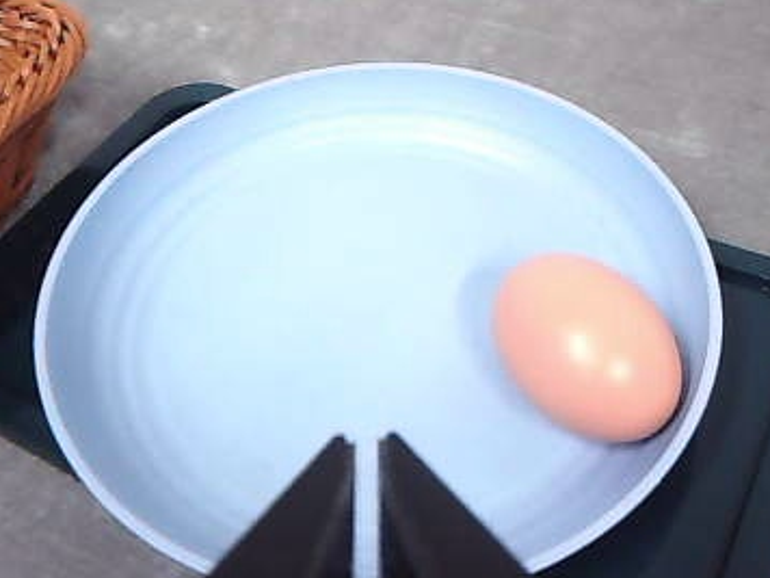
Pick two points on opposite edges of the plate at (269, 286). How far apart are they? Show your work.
Physical span ≈ 19.0 cm
Edge pixels: (44, 402), (710, 258)
Span in pixels = √((710 − 44)² + (402 − 258)²) = 681 px
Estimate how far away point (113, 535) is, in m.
0.271
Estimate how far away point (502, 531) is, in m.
0.252
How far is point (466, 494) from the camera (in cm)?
26.5
